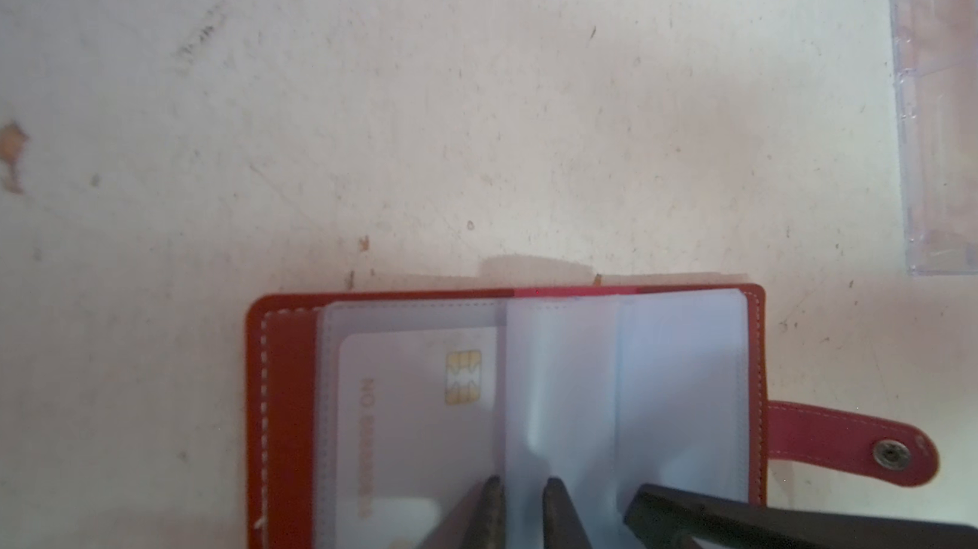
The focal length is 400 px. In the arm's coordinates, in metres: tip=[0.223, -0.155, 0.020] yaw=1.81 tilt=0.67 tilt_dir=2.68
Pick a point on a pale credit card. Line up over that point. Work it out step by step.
Pale credit card: pixel (417, 452)
Going straight down, the gripper lands at: (508, 495)
Gap right in the picture: about -0.021 m
Gap up in the picture: about 0.013 m
Picture right, in the arm's axes = (cos(yaw), sin(yaw)) = (cos(1.81), sin(1.81)) = (-0.237, 0.972)
Picture up, in the arm's axes = (-sin(yaw), cos(yaw)) = (-0.972, -0.237)
Move = gap right * picture right + gap up * picture up = -0.021 * (-0.237, 0.972) + 0.013 * (-0.972, -0.237) = (-0.008, -0.023) m
Target = tip + move = (0.223, -0.155) + (-0.008, -0.023) = (0.215, -0.178) m
Distance to move = sqrt((-0.008)^2 + (-0.023)^2) = 0.024 m
Already lined up (within 0.02 m)? 0.024 >= 0.02, so no
